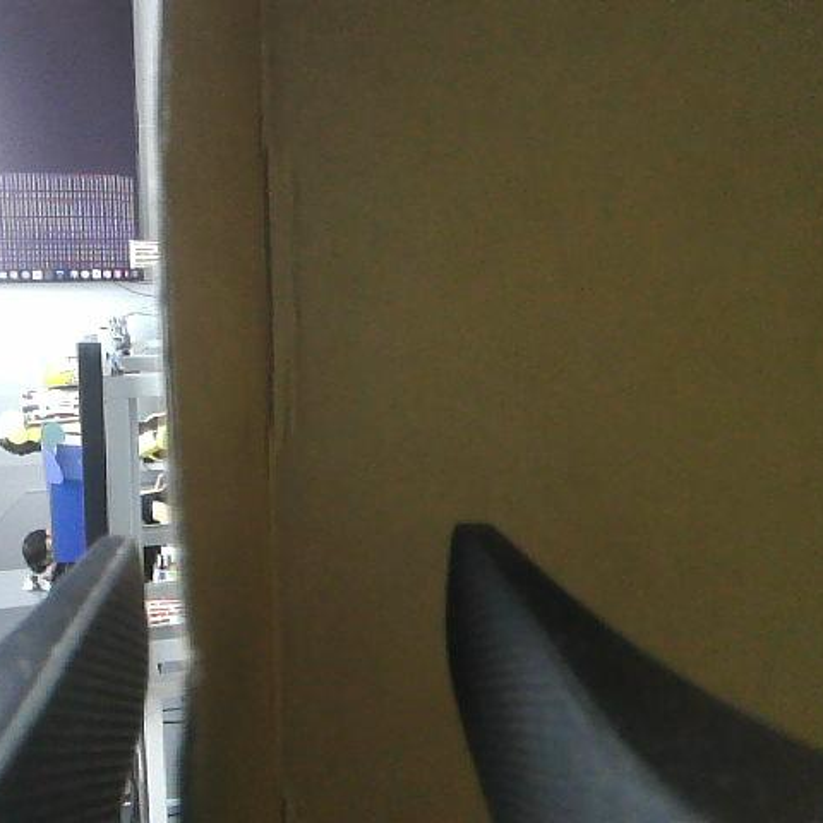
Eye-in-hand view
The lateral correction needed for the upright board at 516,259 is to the right.
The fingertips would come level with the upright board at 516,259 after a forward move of 2 in.
